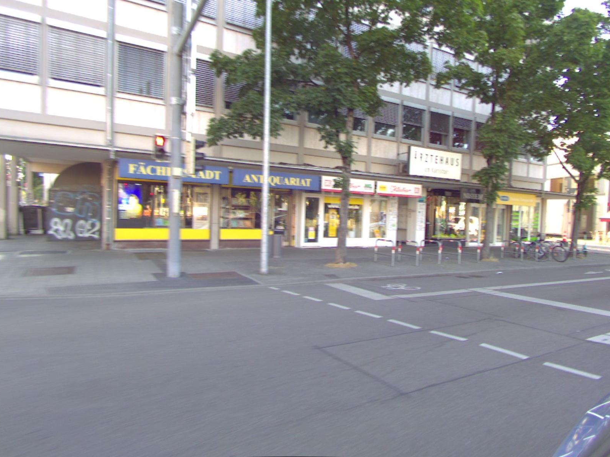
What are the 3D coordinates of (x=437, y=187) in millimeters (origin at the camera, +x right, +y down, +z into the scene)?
(6980, -2092, 20073)

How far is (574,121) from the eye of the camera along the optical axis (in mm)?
15324

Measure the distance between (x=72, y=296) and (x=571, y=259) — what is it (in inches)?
717

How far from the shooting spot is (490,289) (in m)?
8.94

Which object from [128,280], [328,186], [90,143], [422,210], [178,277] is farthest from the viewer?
[422,210]

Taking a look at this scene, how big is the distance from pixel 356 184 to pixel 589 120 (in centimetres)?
836

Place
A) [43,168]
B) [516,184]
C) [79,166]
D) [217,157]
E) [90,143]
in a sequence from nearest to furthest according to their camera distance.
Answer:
1. [90,143]
2. [217,157]
3. [79,166]
4. [43,168]
5. [516,184]

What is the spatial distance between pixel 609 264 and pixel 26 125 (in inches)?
856

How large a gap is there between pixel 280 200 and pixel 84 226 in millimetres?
8056

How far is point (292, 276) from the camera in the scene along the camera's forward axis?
961 cm

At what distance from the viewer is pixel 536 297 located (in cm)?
802

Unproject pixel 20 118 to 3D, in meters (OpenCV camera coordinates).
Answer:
(-8.45, -3.14, 10.99)

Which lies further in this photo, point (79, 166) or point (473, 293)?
point (79, 166)

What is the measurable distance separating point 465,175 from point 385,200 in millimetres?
5470

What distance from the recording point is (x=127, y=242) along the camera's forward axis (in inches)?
498

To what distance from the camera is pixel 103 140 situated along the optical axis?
1213 centimetres

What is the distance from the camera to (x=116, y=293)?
7.05 meters

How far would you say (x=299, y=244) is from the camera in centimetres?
1588

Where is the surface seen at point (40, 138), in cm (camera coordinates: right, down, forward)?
(-688, -225, 965)

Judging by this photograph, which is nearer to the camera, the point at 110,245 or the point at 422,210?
the point at 110,245

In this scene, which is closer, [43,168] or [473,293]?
[473,293]

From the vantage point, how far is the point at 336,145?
11482mm

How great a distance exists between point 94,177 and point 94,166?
0.44 m
